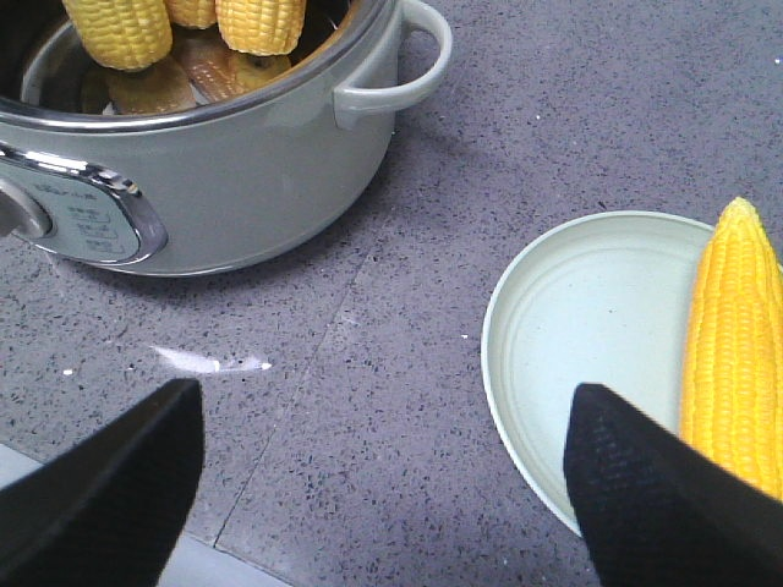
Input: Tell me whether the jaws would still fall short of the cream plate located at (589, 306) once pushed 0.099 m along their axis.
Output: Yes.
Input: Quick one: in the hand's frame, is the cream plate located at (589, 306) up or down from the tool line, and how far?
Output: Down: 0.074 m.
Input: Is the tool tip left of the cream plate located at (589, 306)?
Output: Yes.
